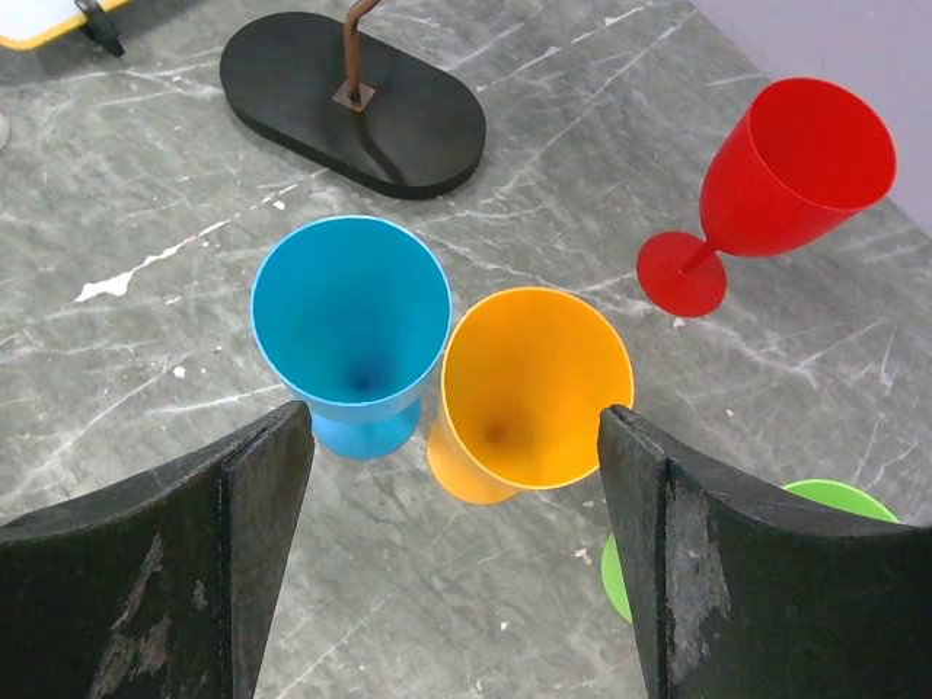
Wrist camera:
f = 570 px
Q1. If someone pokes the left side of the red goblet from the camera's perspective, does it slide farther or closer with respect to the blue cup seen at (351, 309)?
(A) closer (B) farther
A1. (B) farther

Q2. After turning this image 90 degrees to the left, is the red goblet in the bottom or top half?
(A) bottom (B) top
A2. (B) top

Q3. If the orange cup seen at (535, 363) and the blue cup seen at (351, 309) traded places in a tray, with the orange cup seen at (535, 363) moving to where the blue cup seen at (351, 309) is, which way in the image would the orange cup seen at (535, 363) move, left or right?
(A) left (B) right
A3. (A) left

